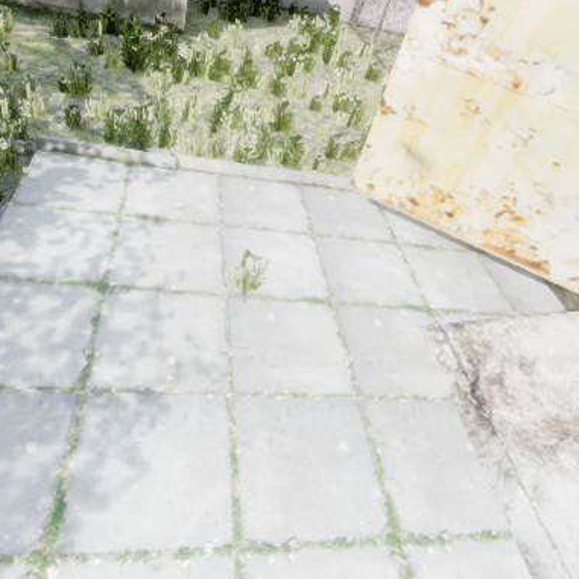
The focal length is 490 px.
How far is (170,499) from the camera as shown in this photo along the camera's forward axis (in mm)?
2997

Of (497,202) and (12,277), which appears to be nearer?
(12,277)

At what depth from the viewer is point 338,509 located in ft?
10.5

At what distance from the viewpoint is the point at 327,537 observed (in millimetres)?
3082

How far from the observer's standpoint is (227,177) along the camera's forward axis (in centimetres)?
566

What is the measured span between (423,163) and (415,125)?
39cm

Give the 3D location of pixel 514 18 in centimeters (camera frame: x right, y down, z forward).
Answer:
(182, -221, 378)

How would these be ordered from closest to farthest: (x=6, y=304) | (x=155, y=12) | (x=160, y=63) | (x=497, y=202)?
1. (x=6, y=304)
2. (x=497, y=202)
3. (x=160, y=63)
4. (x=155, y=12)

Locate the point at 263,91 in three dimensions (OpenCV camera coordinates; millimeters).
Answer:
(-442, -3332, 7796)

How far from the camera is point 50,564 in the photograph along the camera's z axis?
8.62 feet

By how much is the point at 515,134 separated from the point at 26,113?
5.38m

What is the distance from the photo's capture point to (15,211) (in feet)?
14.3

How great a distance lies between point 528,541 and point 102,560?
103 inches

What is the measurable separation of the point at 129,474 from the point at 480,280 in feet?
13.2

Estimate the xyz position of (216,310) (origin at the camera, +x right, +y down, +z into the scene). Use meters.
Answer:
(-0.62, 0.15, 4.12)

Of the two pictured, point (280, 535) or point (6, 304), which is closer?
point (280, 535)

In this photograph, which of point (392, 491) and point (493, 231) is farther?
point (493, 231)

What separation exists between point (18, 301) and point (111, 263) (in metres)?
0.80

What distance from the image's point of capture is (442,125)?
4485 mm

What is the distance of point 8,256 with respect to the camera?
3.98 meters

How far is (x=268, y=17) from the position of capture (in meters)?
10.9

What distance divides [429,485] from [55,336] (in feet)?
9.27

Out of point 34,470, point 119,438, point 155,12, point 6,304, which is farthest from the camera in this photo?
point 155,12
